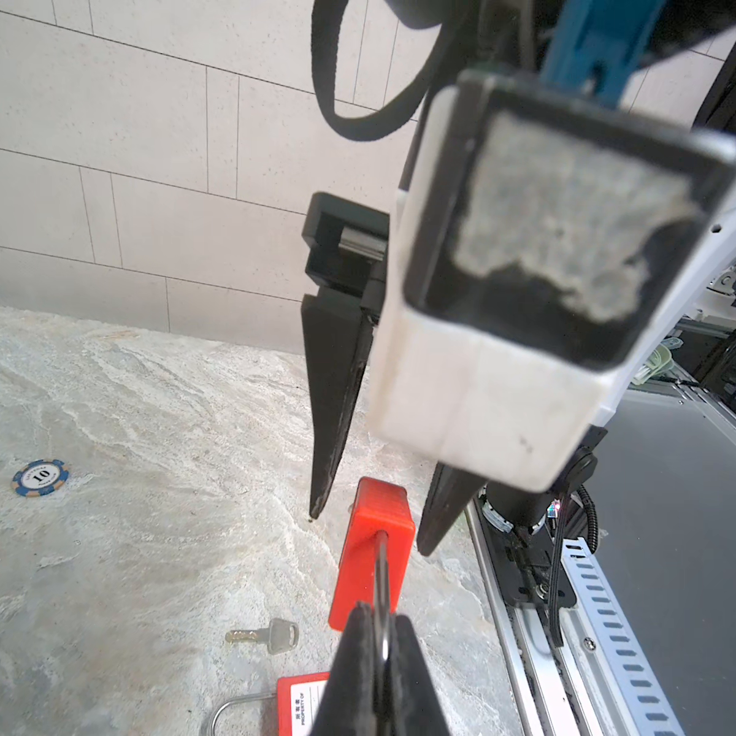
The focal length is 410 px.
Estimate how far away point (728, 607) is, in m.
0.42
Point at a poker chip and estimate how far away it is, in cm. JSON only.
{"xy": [40, 479], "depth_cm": 37.1}
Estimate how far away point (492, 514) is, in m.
0.43
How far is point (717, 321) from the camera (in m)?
1.08
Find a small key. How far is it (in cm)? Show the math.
Position in the image: (281, 635)
Edges: (226, 636), (298, 636)
Apparent size = 298 - 226 = 72 px
True size ~ 5.4 cm
Depth = focal length * true size / apparent size = 410 * 5.4 / 72 = 30.8 cm
